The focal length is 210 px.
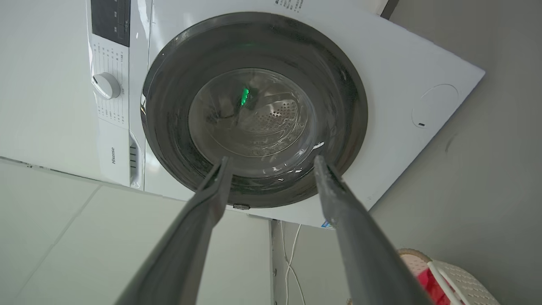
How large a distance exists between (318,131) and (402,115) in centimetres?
21.2

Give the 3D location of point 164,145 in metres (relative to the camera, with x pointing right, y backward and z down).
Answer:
(-0.238, -0.474, -0.011)

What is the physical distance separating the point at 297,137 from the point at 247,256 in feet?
3.65

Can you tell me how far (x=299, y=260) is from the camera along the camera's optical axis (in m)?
1.12

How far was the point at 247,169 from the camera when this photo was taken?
0.57m

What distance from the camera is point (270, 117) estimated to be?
503 mm

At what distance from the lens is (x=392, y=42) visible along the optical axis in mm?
402

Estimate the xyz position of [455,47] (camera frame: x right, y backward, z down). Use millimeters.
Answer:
(517, -550, -288)

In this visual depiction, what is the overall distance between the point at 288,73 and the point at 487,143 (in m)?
0.46

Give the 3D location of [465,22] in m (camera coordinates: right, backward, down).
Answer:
(0.540, -0.534, -0.353)

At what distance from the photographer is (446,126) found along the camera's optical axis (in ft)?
1.75

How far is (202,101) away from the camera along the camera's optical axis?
437 mm

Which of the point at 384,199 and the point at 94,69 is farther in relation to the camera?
the point at 384,199

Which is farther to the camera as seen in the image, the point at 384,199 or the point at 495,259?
the point at 384,199

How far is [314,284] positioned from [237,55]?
1001mm

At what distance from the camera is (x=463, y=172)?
466 mm

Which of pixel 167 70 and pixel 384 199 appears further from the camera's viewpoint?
pixel 384 199

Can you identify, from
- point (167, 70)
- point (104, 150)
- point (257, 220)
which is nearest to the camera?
point (167, 70)

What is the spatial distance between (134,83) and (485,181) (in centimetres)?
78.0

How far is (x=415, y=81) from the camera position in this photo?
1.480ft

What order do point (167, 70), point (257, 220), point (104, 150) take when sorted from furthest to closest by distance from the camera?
point (257, 220) → point (104, 150) → point (167, 70)

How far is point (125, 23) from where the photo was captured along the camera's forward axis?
38.7 centimetres

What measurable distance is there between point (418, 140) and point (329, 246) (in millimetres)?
586
